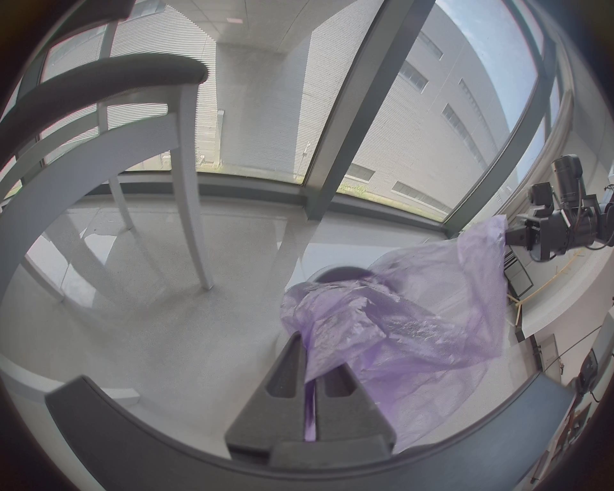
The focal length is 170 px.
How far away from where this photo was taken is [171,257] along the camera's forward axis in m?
0.389

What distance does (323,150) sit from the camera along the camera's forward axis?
573mm

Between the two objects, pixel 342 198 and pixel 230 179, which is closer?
pixel 230 179

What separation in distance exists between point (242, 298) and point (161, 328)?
0.213 meters

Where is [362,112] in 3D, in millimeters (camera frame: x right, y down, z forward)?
(166, -394, 390)

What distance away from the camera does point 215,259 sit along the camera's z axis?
43.8 centimetres

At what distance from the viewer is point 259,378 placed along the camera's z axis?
0.296 meters

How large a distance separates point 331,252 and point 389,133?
23.48 inches

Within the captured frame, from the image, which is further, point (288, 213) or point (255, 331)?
point (288, 213)

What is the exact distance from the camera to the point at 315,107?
48.8 cm

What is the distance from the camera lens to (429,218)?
118.8 centimetres

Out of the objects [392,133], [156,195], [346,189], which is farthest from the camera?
[346,189]

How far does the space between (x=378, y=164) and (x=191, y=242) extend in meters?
0.837

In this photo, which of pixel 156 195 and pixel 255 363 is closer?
pixel 255 363

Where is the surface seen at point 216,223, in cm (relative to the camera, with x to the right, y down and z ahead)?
(-30.5, -7.6, 51.7)

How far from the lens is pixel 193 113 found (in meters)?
0.121

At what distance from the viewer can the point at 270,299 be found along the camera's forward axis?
16.70 inches

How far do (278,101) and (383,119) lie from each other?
1.413ft

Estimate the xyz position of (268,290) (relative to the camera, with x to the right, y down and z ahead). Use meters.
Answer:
(-0.104, 0.120, 0.439)

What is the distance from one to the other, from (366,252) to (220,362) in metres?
0.641

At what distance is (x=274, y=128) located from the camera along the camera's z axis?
522mm

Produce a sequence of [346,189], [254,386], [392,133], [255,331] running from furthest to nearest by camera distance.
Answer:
[346,189], [392,133], [255,331], [254,386]

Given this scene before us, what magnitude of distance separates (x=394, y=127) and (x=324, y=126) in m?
0.331
